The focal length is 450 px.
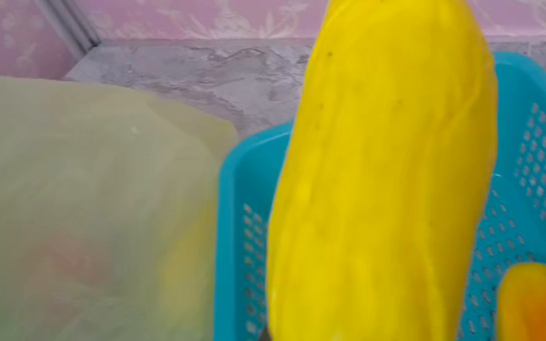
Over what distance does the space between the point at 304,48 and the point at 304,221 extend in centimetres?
56.7

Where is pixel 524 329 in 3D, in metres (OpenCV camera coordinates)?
(0.155, 0.090, 0.273)

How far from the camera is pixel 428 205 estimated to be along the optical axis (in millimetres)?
72

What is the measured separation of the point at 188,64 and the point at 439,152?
0.654m

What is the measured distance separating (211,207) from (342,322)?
295 millimetres

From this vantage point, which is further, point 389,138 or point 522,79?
point 522,79

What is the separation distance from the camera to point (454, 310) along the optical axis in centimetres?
7.3

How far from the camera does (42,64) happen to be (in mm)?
835

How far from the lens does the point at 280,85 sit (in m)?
0.584

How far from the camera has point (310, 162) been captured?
8.1cm

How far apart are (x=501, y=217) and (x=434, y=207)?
338 mm

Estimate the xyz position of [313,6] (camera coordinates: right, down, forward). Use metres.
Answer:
(0.058, -0.218, 0.607)

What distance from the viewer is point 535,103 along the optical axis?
1.016 feet

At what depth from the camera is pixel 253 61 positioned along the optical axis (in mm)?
637

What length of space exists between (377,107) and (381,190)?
0.014 metres

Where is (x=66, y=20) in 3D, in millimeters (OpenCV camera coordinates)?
(-359, -254, 835)

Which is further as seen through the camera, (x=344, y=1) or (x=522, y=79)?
(x=522, y=79)

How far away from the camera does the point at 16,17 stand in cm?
78.3

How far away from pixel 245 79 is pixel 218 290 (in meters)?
0.364

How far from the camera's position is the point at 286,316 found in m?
0.077
